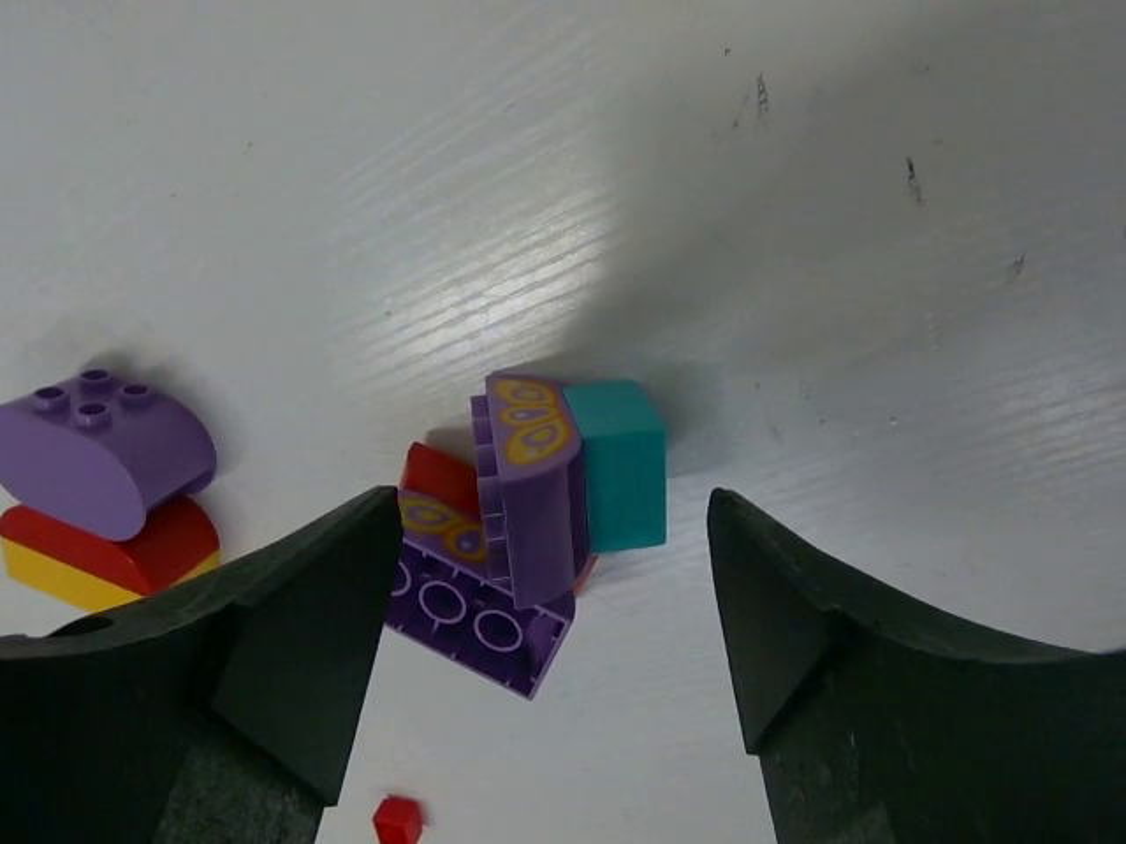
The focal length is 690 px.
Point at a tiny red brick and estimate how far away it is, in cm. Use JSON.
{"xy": [396, 818], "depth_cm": 27.6}
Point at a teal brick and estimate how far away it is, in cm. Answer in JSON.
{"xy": [620, 422], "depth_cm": 15.8}
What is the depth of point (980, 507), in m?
0.17
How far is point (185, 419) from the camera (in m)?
0.23
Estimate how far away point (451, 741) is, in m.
0.26
